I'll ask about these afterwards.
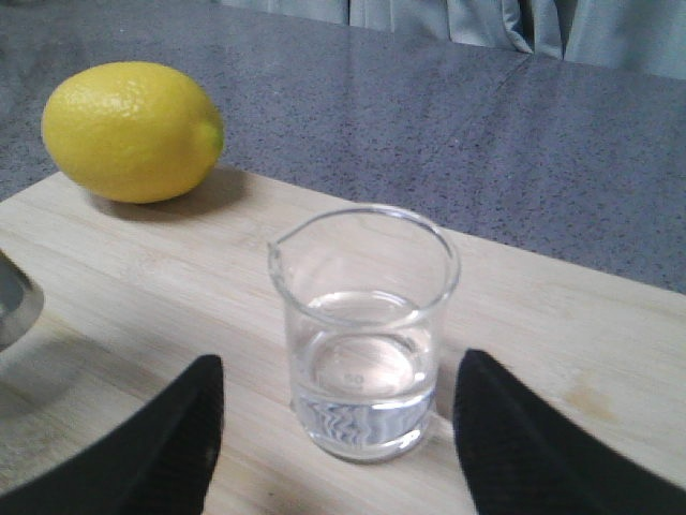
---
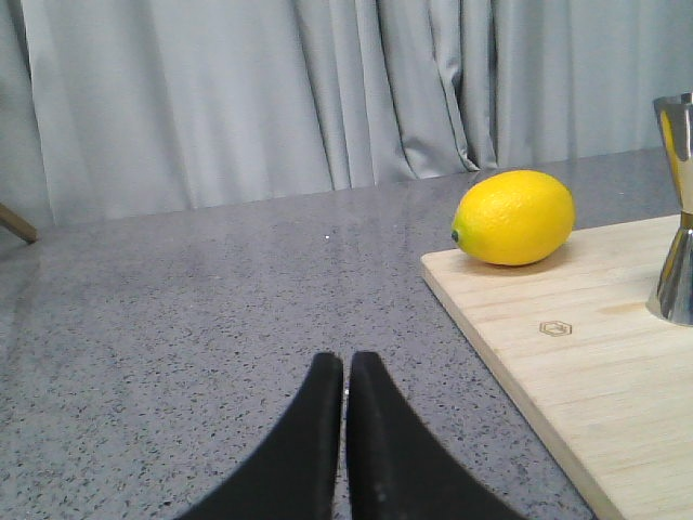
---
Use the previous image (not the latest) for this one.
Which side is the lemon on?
left
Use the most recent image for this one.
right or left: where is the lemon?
right
